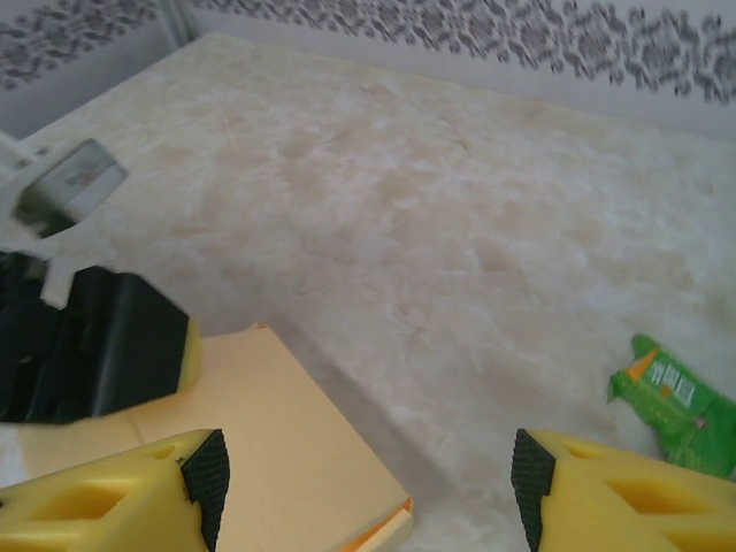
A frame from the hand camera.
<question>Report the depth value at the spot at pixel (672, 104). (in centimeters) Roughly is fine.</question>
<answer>44 centimeters</answer>
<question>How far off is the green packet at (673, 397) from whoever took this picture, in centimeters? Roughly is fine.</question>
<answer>26 centimeters</answer>
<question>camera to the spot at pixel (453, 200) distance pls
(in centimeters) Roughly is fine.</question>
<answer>42 centimeters</answer>
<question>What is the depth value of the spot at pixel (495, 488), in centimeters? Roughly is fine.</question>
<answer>26 centimeters</answer>
